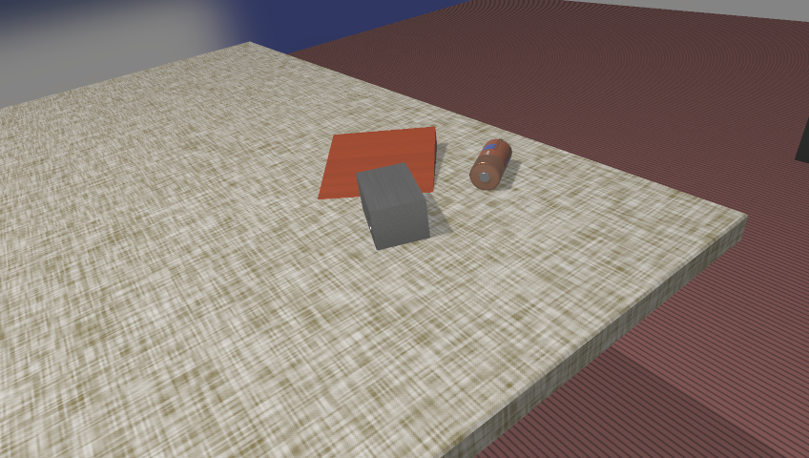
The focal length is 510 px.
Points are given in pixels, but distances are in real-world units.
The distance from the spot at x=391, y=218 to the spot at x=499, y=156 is 0.153 m.
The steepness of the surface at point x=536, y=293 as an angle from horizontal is 0 deg.
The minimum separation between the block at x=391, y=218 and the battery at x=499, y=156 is 0.065 m.
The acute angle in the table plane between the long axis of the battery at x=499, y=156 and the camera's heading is 26 deg.
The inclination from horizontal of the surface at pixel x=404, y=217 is 90 deg.
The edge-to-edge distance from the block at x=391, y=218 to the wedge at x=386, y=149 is 0.009 m.
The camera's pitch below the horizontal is 34 deg.
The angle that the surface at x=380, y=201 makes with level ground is 0 deg.
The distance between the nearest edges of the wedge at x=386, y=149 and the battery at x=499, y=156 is 0.042 m.
